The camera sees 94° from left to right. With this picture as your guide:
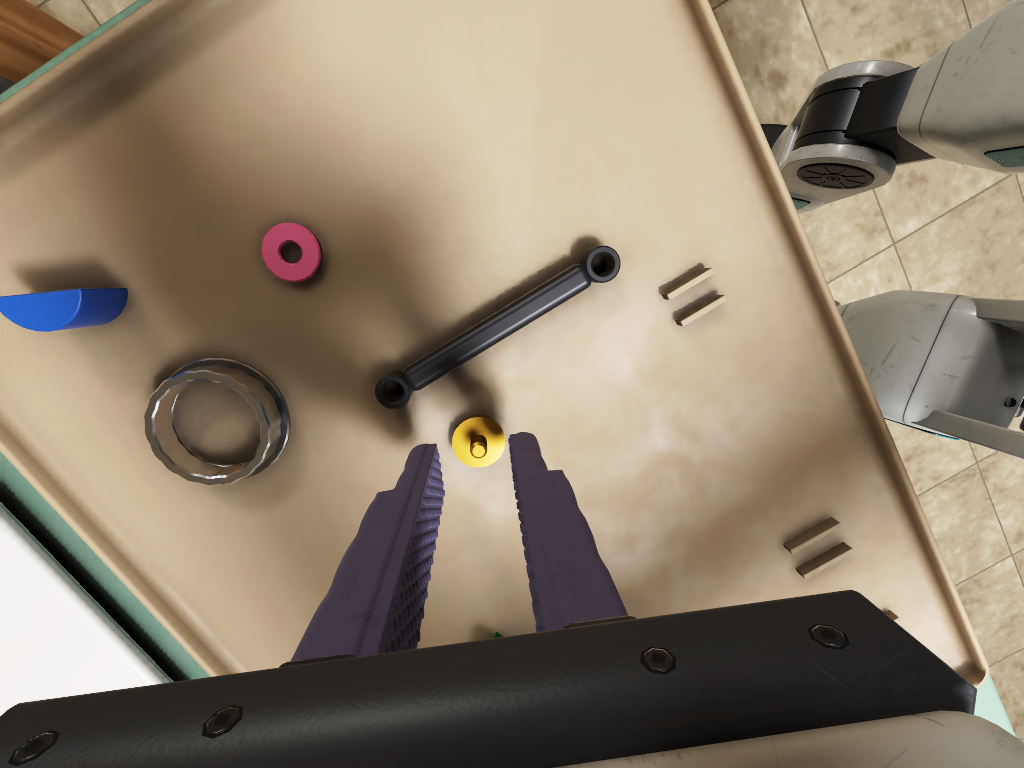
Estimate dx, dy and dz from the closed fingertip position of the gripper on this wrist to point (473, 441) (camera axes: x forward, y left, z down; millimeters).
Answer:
(17, 3, -8)

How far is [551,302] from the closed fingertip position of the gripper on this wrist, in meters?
0.078

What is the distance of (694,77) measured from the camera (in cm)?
20.7

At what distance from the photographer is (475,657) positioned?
0.225 ft

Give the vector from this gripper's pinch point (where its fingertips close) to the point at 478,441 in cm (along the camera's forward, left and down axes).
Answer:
(1.4, 0.0, -0.8)

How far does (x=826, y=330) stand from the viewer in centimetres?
23.3

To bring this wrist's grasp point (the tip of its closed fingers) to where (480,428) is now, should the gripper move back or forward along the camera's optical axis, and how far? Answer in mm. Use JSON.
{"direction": "forward", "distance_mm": 23}

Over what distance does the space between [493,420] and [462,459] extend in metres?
0.024

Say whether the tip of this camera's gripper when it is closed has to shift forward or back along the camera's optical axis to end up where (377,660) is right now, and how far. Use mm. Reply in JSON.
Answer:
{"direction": "back", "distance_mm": 135}

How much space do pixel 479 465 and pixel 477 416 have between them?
0.025 m

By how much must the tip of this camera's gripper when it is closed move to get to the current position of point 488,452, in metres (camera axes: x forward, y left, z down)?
(0.026, -0.004, -0.001)

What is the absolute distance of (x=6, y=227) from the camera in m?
0.202

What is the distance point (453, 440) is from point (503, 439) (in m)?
0.024

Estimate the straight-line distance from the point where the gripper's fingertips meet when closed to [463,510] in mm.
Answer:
50

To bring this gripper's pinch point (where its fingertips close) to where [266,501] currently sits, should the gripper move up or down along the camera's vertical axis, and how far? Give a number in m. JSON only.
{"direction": "down", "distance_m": 0.024}

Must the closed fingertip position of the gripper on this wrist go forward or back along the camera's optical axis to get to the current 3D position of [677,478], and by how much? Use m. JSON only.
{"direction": "forward", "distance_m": 0.043}

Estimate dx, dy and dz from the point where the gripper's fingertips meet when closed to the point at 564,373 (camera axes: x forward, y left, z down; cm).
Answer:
(2.7, -4.1, -4.0)

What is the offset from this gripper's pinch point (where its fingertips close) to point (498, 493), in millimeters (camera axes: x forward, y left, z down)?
(38, -8, 21)

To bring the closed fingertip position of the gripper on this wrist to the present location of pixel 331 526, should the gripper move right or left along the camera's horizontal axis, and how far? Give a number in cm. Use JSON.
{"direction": "left", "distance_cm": 7.6}

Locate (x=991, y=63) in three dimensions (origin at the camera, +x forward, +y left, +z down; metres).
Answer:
(0.413, -0.418, -0.279)
